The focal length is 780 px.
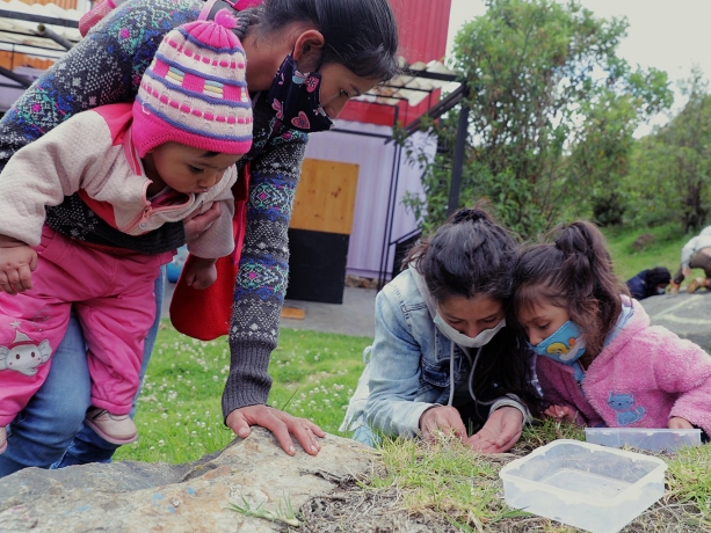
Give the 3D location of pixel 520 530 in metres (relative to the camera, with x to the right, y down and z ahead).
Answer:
(0.35, 0.56, 1.66)

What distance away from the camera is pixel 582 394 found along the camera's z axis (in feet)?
9.54

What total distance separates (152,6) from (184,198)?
0.49m

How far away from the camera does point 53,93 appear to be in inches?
76.2

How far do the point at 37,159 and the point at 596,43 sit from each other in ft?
22.8

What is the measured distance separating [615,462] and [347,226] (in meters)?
7.85

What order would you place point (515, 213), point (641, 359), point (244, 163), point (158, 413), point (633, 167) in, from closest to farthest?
point (244, 163), point (641, 359), point (158, 413), point (515, 213), point (633, 167)

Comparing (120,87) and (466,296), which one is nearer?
(120,87)

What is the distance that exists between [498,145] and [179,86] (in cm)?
604

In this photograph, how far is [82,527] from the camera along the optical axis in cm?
150

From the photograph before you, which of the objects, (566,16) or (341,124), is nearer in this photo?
(566,16)

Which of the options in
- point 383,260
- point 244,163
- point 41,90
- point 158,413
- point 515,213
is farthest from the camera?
point 383,260

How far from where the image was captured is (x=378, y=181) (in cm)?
1253

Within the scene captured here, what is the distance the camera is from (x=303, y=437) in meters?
2.04

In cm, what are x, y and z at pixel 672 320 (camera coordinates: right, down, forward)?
(269, 46, 655)

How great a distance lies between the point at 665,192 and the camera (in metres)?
14.6

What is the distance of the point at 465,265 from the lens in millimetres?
2488

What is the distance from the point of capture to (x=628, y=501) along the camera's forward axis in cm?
161

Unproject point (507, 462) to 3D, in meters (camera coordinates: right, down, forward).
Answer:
(0.43, 0.55, 2.20)

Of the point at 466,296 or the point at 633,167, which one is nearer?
the point at 466,296

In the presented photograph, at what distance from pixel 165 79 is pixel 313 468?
3.24ft

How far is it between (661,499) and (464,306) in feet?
3.01

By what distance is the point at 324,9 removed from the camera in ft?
6.37
